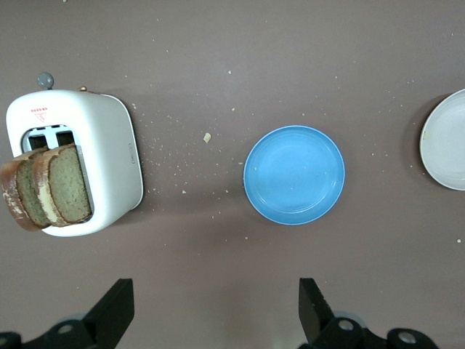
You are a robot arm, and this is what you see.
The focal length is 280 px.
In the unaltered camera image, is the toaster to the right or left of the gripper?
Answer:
left
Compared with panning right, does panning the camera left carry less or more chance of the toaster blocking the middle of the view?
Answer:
more
